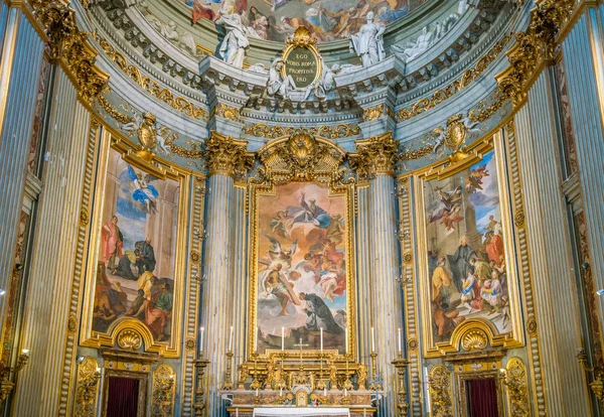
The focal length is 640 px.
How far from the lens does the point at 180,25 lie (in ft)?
59.1

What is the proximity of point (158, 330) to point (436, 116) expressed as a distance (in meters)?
8.98

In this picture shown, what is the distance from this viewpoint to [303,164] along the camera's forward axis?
59.3ft

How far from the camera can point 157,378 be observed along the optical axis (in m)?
14.9

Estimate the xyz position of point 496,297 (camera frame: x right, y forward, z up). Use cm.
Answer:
(423, 1384, -194)

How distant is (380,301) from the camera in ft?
52.9

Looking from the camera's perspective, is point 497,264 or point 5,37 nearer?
point 5,37

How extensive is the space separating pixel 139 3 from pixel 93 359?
8.86 metres

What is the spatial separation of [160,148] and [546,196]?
9515 millimetres

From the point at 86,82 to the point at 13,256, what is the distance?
496 cm

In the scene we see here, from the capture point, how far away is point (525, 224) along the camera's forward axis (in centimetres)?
1307

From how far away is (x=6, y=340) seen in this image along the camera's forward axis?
1018 centimetres

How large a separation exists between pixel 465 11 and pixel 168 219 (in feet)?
29.7

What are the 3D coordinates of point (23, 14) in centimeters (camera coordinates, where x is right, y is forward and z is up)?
(-456, 1043, 317)

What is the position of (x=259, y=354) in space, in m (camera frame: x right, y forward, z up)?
(-1.09, 16.28, -3.72)

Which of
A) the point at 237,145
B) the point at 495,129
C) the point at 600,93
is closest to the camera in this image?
the point at 600,93

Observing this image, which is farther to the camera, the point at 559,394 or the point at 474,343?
the point at 474,343

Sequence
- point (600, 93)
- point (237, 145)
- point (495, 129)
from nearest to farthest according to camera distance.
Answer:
point (600, 93)
point (495, 129)
point (237, 145)

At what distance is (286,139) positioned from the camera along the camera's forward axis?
18172mm

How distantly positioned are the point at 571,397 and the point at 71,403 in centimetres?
912

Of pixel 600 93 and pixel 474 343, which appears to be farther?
pixel 474 343

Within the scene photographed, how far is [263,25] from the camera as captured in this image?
19.6 metres

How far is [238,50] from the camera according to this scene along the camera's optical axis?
18.6 metres
